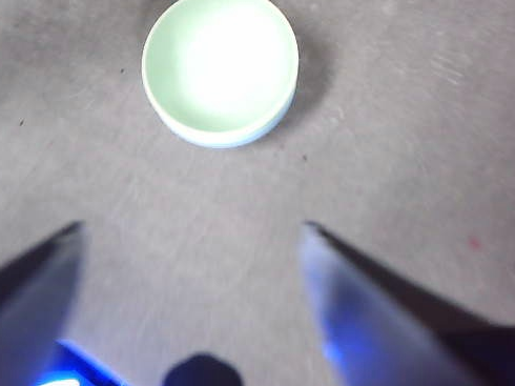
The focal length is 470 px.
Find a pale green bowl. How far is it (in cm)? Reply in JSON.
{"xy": [221, 54], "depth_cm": 48.3}
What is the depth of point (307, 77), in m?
0.476
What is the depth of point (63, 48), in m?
0.532
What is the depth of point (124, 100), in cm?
50.0
